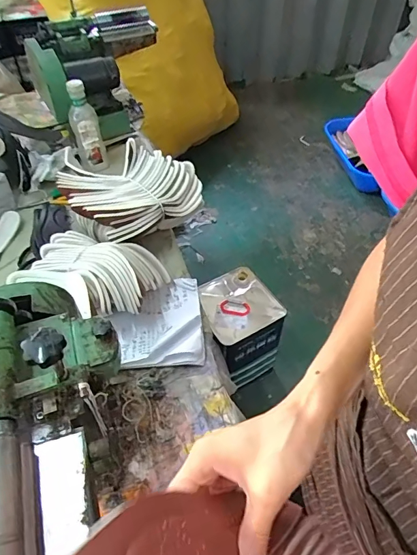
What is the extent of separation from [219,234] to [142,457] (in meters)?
1.52

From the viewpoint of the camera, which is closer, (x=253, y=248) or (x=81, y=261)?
(x=81, y=261)

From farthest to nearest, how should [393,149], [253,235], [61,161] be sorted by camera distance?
[253,235] → [61,161] → [393,149]

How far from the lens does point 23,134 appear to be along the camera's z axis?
1.19 m

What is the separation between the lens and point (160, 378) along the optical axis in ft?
2.29

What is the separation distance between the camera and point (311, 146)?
7.981 ft

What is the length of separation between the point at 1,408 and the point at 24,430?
0.148 feet

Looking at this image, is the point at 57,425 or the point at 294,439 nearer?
the point at 294,439

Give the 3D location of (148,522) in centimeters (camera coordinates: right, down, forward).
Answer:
(-3.5, 14.4, 23.8)

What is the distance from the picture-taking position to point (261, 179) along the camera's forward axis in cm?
223.5

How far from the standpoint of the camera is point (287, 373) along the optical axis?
58.76 inches

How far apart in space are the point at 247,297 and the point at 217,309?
0.11m

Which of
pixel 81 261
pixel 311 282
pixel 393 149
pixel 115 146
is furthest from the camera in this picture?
pixel 311 282

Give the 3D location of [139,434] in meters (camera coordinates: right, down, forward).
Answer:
(-0.108, 0.246, 0.635)

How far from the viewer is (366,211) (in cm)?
209.1

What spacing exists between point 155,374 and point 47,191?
662 mm

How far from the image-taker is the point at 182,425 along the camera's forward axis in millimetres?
647

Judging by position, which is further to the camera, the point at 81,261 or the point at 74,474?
the point at 81,261

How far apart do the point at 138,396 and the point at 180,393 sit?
0.226 ft

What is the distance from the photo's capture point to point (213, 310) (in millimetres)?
1250

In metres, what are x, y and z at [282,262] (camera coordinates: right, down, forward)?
(0.337, -0.068, 1.853)

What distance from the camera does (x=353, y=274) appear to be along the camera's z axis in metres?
1.80

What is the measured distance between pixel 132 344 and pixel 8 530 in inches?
16.05
